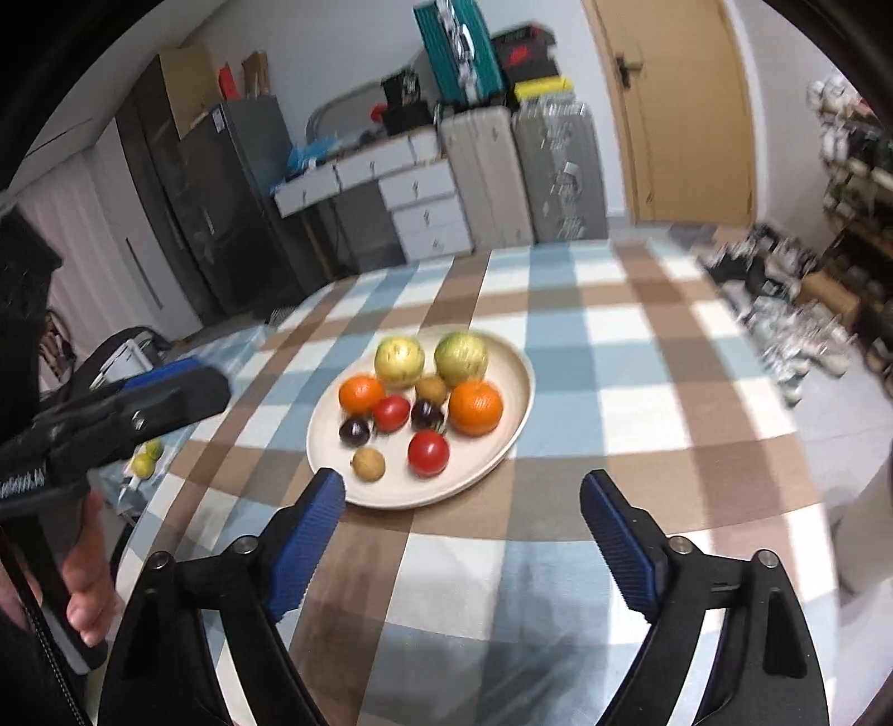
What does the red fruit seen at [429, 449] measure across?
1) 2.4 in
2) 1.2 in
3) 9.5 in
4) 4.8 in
2
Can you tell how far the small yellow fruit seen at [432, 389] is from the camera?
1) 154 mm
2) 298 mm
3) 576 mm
2
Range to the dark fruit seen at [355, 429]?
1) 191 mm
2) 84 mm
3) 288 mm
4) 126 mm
3
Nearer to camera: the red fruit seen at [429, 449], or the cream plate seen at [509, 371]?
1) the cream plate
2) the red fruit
2
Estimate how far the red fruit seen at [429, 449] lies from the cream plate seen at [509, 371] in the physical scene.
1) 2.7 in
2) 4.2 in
2
